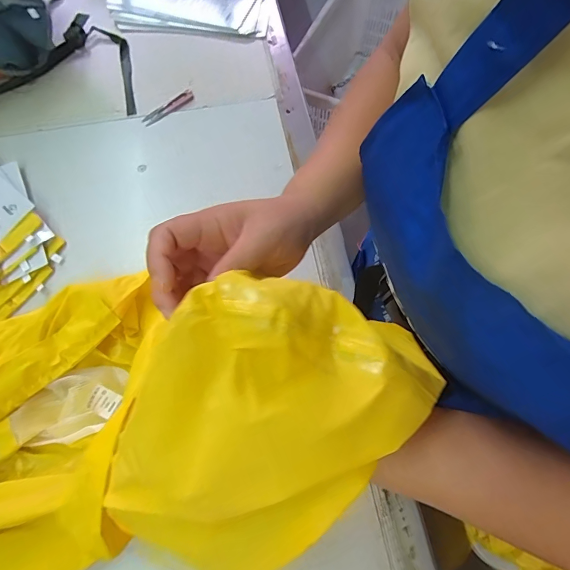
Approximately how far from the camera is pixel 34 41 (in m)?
0.647

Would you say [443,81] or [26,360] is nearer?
[443,81]

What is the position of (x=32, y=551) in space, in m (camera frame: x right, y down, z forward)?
(-0.265, 0.279, 0.382)

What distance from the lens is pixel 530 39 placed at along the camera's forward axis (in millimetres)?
151

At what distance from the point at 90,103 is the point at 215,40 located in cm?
28.6

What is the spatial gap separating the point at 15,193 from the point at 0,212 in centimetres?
3.7

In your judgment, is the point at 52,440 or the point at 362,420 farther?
the point at 52,440

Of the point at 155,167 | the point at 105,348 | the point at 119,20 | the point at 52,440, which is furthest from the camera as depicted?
the point at 119,20

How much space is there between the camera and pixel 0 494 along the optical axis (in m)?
0.393

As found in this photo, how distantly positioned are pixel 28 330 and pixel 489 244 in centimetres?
49.7

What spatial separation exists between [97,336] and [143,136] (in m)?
0.370

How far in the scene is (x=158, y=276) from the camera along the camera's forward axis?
21.9 centimetres

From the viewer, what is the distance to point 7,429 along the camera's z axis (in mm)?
427

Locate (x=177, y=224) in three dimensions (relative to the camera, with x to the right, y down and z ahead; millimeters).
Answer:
(-69, -39, 235)

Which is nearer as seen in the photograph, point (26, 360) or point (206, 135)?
point (26, 360)

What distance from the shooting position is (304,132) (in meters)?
0.633

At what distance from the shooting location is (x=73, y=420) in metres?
0.436

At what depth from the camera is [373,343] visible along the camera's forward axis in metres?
0.208

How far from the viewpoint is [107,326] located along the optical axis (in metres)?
0.453

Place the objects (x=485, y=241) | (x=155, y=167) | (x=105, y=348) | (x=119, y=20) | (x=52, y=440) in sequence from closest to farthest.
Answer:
1. (x=485, y=241)
2. (x=52, y=440)
3. (x=105, y=348)
4. (x=155, y=167)
5. (x=119, y=20)

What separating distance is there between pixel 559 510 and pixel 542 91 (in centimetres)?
23.8

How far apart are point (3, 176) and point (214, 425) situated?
603 millimetres

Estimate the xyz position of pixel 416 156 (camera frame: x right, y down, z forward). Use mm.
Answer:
(74, -72, 204)
